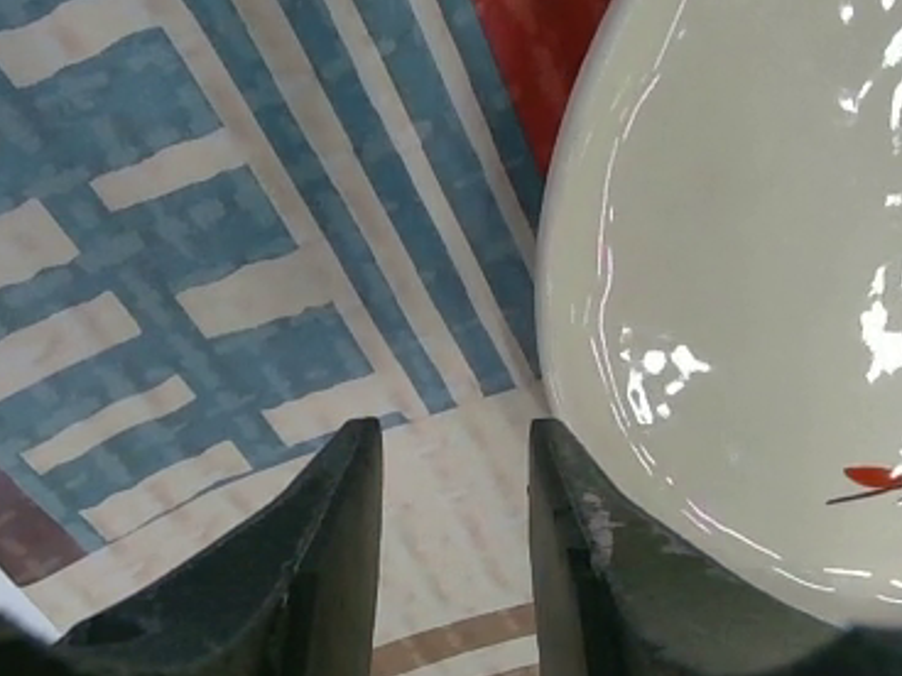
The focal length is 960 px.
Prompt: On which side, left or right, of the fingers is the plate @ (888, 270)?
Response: right

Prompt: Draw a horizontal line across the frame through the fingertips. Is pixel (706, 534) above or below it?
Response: below

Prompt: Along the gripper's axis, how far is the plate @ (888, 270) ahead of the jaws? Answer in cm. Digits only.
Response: 2.4

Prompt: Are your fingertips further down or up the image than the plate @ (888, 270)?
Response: down

